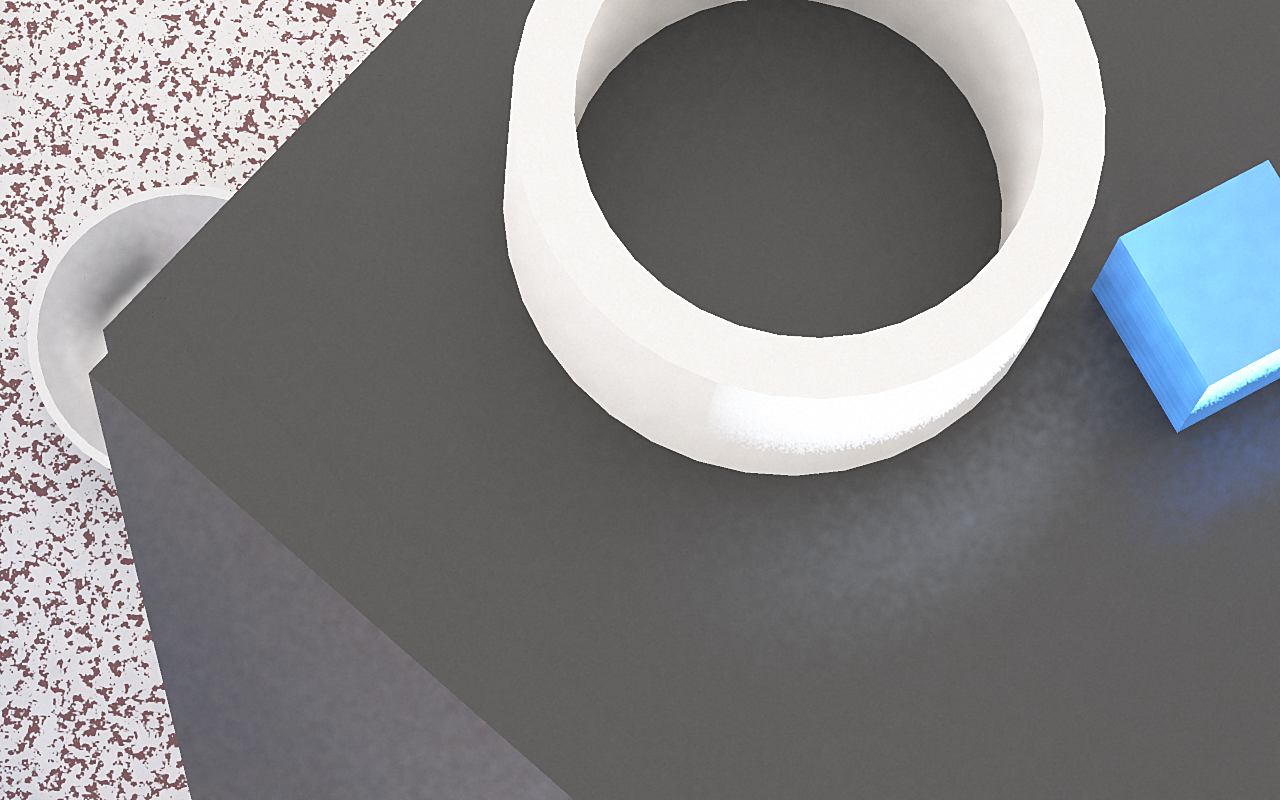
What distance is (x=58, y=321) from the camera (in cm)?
129.8

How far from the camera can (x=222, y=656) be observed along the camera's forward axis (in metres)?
0.862

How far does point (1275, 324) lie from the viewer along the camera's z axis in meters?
0.701

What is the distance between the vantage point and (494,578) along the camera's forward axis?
712 mm

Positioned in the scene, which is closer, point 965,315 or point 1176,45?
point 965,315

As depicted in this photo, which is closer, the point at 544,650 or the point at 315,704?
the point at 544,650

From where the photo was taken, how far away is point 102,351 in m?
1.309

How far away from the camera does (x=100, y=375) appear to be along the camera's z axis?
2.351 ft

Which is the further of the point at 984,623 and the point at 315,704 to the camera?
the point at 315,704

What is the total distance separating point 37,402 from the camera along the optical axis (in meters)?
1.308

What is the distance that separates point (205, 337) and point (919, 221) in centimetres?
12.4

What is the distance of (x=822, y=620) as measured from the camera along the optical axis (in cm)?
71.3

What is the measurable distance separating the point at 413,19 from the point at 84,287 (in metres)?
0.583

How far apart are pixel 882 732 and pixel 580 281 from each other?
95 millimetres

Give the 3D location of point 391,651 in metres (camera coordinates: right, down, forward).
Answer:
(-0.042, 0.042, 0.716)

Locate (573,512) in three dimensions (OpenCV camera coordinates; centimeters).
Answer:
(-1.1, 1.9, 71.6)

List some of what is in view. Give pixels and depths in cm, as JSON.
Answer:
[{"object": "cube", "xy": [1202, 296], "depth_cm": 70.2}]

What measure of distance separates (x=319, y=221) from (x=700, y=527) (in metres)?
0.084
